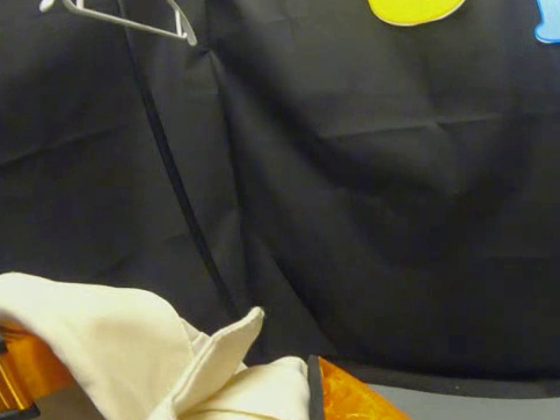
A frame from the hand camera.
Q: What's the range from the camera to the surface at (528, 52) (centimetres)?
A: Approx. 50.1cm.
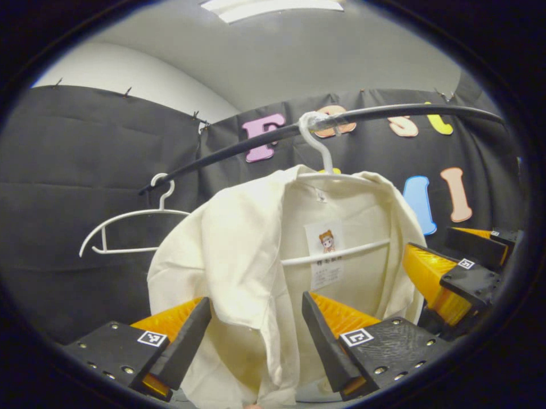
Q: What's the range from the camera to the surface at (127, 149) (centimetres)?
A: Approx. 67.3cm.
